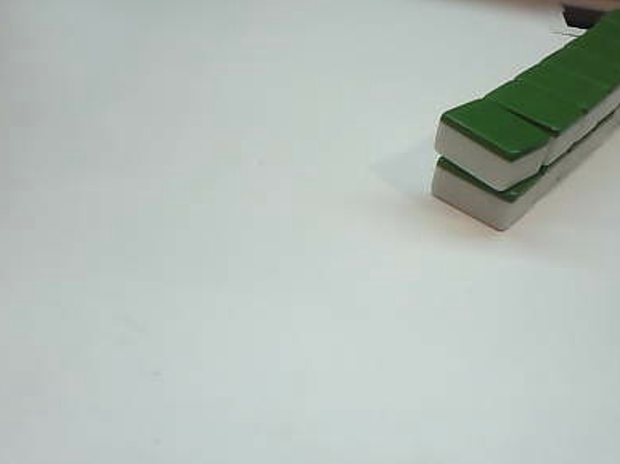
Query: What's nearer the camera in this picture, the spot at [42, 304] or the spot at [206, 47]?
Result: spot at [42, 304]
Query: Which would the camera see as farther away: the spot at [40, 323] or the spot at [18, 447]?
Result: spot at [40, 323]
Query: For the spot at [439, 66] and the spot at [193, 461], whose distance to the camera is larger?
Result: spot at [439, 66]
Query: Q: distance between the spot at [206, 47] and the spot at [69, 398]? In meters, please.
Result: 0.277
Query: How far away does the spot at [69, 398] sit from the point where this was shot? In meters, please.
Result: 0.249
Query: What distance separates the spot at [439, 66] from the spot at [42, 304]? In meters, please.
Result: 0.307
